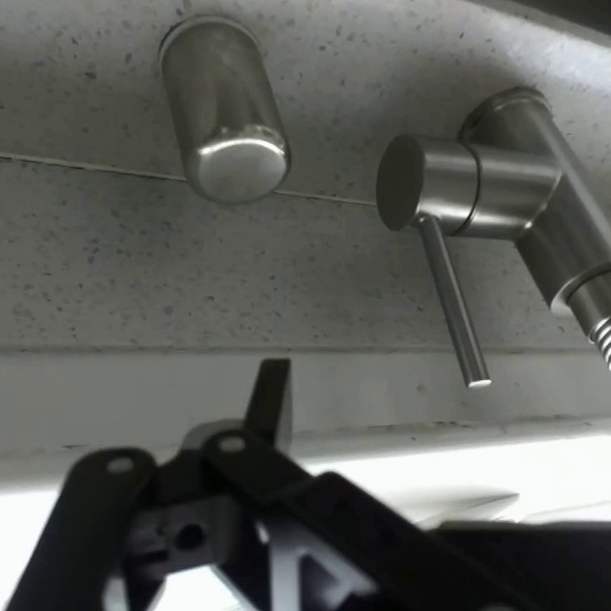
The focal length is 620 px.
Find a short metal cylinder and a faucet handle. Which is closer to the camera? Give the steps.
Short metal cylinder: at (229, 128), depth ≈ 22.7 cm
Faucet handle: at (425, 185), depth ≈ 26.8 cm
Compare the depths: 22.7 < 26.8
Closer to the camera: short metal cylinder
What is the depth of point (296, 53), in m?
0.278
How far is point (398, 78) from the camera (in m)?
0.304
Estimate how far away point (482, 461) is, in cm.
27.2
